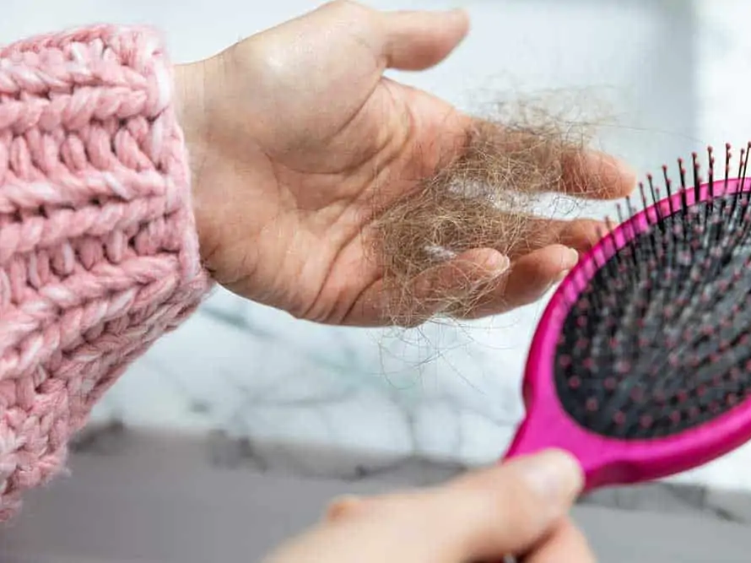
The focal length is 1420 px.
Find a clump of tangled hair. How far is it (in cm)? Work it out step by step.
Position in the image: (482, 202)
Edges: (384, 295), (581, 105)
Span in the image = sqrt((581 - 384)^2 + (295 - 105)^2) = 274 px
Physical span: about 9.2 cm
Depth = focal length * physical span / span in the image = 1420 * 9.2 / 274 = 47.7 cm
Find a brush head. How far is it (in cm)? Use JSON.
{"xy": [693, 305], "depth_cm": 39.8}
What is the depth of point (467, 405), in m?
0.52
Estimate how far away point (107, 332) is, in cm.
43.2
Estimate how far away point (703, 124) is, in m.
0.56
